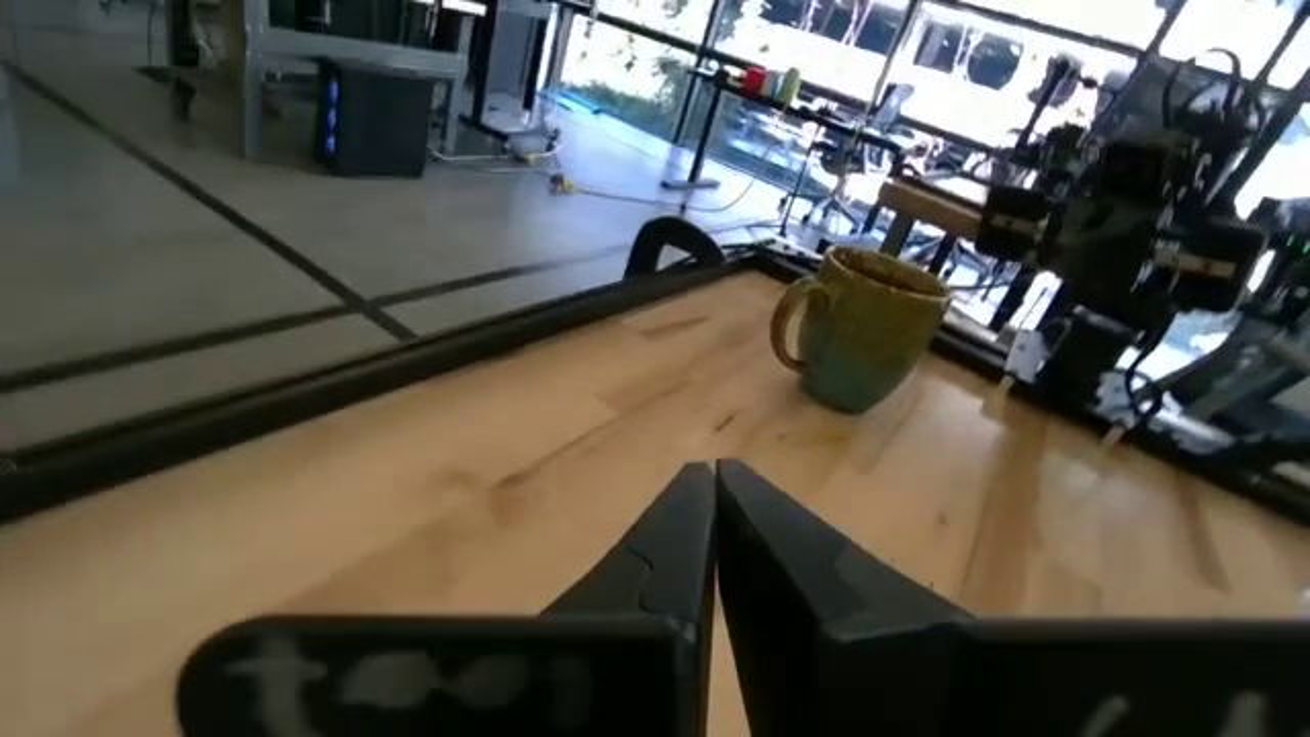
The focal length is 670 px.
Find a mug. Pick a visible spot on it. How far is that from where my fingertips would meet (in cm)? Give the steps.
Where the fingertips would meet: pixel (720, 491), depth ≈ 11.0 cm
Mug: pixel (875, 299), depth ≈ 47.1 cm
Forward = object depth − fingertip depth = 47.1 − 11.0 = 36.1 cm
Right of the fingertips ≈ 14.3 cm
Down from the fingertips ≈ -7.3 cm
Straight-line distance = √(forward² + right² + down²) = √(36.1² + 14.3² + (-7.3)²) = 39.5 cm
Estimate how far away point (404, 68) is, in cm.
357.0
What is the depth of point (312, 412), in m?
0.352
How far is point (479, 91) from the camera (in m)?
4.460
